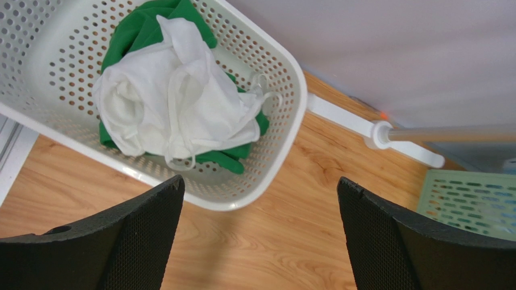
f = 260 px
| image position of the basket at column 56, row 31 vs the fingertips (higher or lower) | higher |
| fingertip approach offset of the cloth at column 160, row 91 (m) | 0.143 |
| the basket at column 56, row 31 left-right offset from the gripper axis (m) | left: 0.261 |
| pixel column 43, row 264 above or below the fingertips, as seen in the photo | below |
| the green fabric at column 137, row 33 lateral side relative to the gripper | left |
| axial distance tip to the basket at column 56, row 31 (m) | 0.239 |
